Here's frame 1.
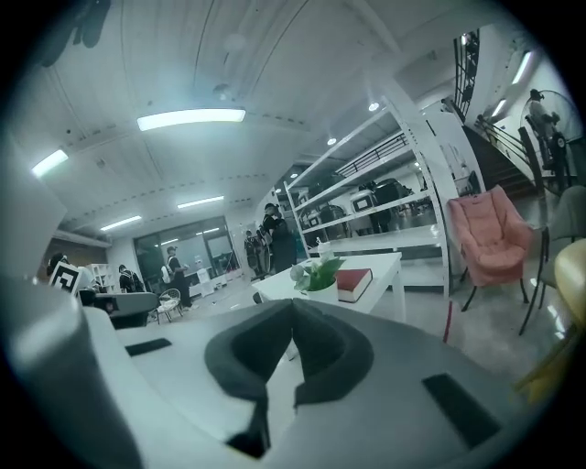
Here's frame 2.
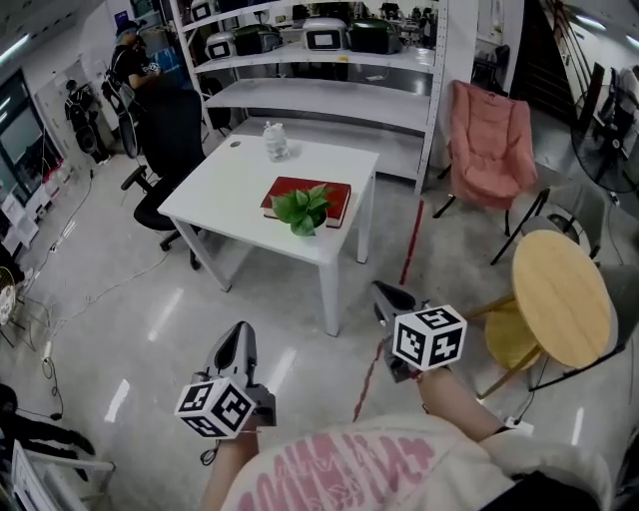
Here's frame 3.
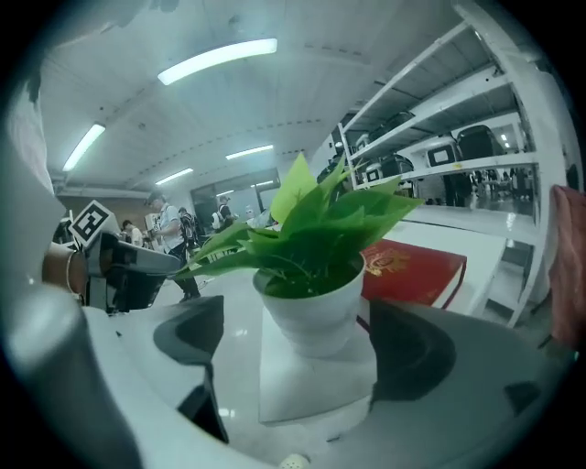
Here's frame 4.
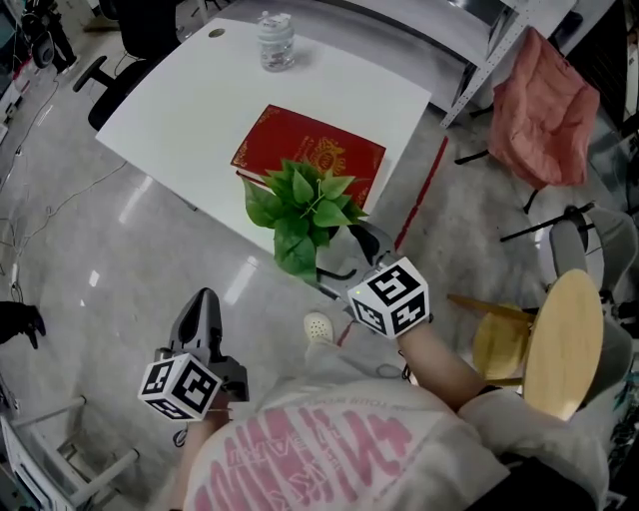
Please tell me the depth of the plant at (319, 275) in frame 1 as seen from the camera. 0.38 metres
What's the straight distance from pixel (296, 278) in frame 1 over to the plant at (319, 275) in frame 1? 0.09 metres
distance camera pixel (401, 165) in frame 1 1.30 metres
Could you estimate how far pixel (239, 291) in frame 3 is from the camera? 1.71 metres
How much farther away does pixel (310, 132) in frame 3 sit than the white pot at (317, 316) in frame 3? 3.18 metres
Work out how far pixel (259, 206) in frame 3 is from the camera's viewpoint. 4.97 metres
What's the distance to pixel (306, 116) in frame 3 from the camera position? 2.53 metres
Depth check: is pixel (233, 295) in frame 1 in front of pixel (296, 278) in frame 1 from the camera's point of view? no
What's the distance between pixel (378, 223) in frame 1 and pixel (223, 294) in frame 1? 4.20 metres
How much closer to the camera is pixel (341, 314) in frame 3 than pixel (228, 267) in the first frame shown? 4.47 metres
